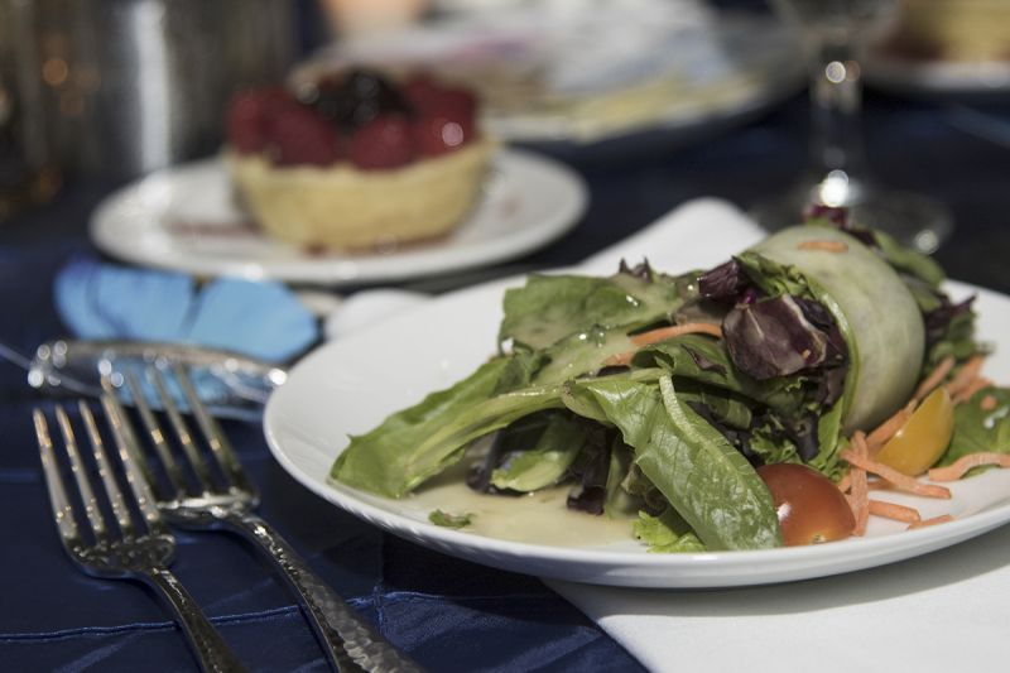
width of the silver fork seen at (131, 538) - 2.3cm
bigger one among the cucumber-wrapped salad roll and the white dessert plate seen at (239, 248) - The white dessert plate
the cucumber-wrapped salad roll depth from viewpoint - 50.9cm
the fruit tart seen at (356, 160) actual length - 9.4cm
